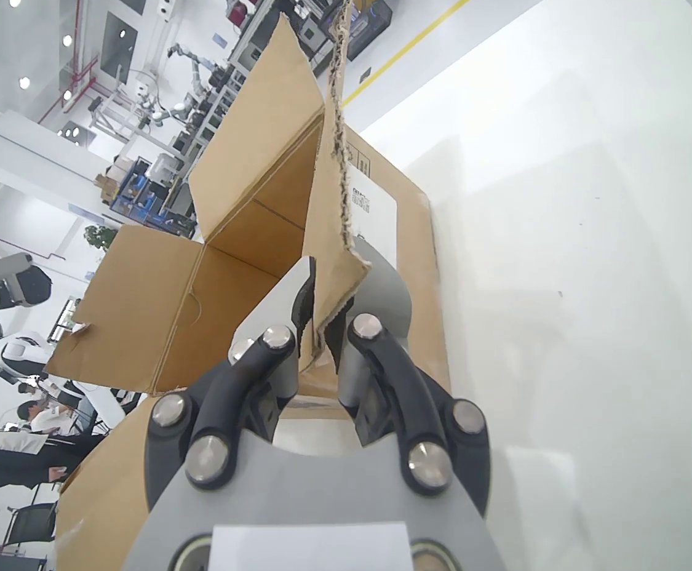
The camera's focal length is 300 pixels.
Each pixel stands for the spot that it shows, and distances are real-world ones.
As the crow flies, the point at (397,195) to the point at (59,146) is 6.34 m.
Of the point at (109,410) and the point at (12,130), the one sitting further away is the point at (12,130).
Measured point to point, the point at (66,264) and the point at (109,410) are 4.72 m apart.
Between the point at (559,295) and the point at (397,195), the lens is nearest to the point at (559,295).
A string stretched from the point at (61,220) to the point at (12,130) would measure 1.61 m.
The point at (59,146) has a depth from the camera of 4.02 m.
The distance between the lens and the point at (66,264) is 4.73 m.
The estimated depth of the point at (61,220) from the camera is 4.66 m.
